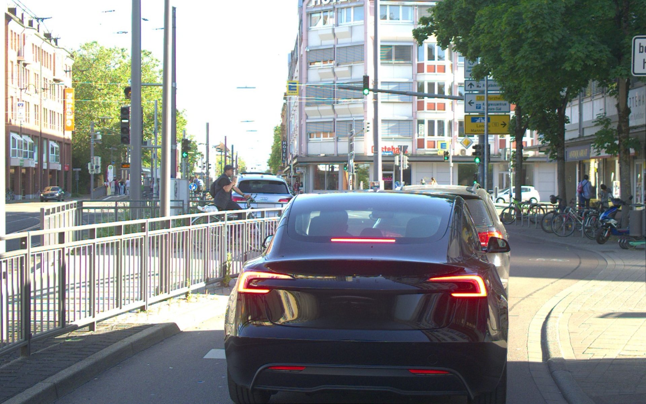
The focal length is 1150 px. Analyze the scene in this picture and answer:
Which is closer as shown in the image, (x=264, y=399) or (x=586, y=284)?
(x=264, y=399)

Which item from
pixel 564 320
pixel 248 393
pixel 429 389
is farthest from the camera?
pixel 564 320

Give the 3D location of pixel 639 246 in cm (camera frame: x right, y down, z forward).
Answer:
(740, 111, 2675)

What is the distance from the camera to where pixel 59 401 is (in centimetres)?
770

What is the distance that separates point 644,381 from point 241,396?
10.6 feet

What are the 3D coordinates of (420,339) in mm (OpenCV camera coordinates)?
(587, 828, 6770)

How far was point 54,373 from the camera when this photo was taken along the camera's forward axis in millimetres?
8337

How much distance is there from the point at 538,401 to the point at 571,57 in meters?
21.5

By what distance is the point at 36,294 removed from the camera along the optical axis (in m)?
8.94

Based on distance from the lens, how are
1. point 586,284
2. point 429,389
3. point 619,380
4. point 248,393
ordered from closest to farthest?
point 429,389 → point 248,393 → point 619,380 → point 586,284

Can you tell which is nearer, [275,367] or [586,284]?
[275,367]

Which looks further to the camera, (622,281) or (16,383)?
(622,281)

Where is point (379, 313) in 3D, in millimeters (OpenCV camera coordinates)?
(349, 688, 6882)

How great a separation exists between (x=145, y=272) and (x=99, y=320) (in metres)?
1.31

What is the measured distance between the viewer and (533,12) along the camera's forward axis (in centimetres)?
2769

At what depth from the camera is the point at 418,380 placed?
262 inches

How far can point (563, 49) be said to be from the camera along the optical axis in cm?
2822

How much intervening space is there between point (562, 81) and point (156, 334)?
24.8 meters

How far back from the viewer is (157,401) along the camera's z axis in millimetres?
8032

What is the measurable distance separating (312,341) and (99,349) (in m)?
3.18

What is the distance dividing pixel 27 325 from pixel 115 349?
0.95 metres

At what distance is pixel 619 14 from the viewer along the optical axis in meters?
27.7

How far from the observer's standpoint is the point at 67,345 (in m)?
9.61
